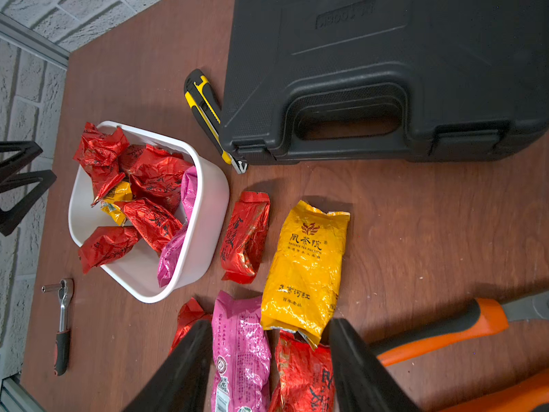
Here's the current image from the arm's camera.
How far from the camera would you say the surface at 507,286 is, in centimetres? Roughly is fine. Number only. 17
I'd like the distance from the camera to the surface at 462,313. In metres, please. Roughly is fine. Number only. 0.17
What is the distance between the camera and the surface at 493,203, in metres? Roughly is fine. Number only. 0.17
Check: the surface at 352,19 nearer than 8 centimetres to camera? Nope.
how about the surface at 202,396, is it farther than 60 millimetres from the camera Yep.
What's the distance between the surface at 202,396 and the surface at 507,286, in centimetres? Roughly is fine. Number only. 21
